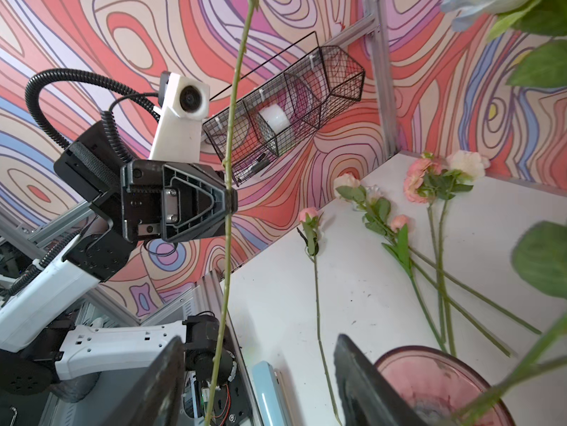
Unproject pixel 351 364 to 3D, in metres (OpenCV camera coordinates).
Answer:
(0.021, 0.046, 0.080)

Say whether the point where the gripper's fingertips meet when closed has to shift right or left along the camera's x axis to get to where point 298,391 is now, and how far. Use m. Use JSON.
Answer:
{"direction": "right", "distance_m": 0.038}

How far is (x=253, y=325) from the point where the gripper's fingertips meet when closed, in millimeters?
518

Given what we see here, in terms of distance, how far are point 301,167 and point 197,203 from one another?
601 mm

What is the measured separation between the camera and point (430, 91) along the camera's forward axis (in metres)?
0.692

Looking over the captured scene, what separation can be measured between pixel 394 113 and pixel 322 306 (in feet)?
2.053

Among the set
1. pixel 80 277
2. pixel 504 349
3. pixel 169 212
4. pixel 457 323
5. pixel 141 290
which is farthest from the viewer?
pixel 141 290

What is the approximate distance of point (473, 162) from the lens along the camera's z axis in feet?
2.084

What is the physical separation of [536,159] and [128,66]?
2.940 ft

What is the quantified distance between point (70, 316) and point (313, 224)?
570 mm

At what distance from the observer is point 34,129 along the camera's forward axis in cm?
44.0

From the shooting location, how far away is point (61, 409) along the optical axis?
0.573 meters

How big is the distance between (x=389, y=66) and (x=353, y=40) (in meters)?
0.142

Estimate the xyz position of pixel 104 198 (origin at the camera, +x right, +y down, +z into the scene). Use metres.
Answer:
(-0.198, -0.015, 0.241)

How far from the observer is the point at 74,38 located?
0.421m

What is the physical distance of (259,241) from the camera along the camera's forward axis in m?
0.808

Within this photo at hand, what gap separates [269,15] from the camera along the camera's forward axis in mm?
564

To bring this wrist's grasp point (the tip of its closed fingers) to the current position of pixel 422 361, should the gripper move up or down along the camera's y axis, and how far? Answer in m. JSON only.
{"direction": "down", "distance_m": 0.079}

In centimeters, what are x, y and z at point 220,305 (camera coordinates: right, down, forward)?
(-18.0, 24.1, 64.7)

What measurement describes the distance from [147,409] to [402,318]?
0.501 m

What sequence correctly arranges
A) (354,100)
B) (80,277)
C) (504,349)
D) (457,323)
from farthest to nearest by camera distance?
(354,100) → (457,323) → (504,349) → (80,277)

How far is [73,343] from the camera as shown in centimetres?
32.2

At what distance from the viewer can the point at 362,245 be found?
2.045 ft

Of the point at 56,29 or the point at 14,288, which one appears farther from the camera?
the point at 56,29

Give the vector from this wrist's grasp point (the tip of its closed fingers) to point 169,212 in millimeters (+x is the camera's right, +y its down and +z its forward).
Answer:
(-88, -51, 106)

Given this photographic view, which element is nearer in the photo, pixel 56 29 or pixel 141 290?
pixel 56 29
